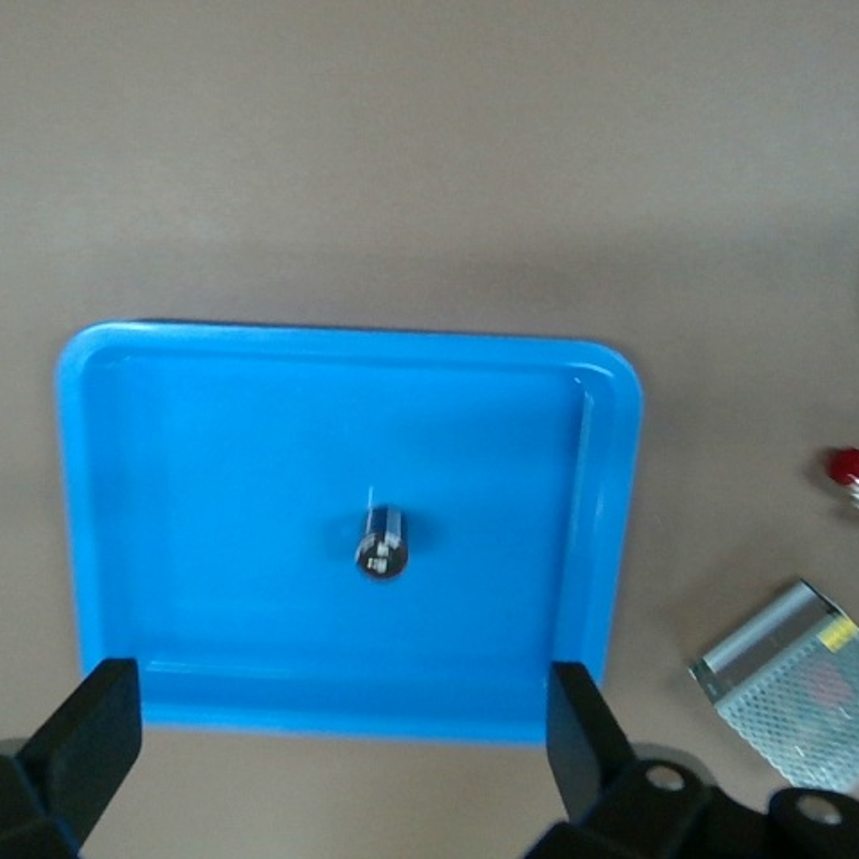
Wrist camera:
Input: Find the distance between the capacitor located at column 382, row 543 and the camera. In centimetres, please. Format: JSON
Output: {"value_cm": 39.5}
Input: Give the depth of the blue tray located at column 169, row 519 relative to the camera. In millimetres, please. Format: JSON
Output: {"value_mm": 446}
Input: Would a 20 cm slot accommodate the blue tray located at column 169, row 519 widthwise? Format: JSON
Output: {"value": false}
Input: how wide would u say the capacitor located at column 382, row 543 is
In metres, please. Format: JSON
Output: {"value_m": 0.027}
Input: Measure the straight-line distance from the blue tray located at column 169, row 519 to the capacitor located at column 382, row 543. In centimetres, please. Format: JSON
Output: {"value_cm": 14.7}
